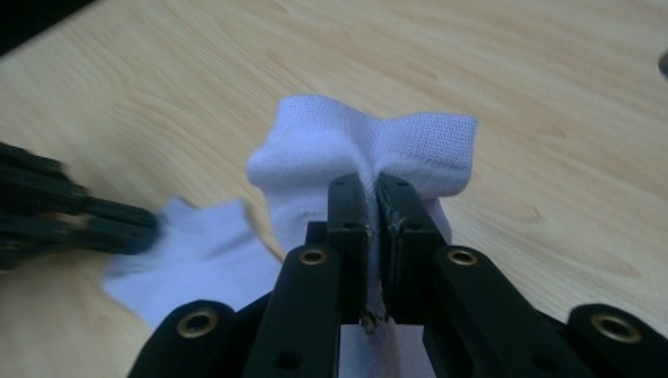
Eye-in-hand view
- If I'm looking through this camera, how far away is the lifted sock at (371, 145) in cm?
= 9.7
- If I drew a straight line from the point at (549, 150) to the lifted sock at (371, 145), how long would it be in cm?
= 17.6
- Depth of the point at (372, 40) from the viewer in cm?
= 29.9
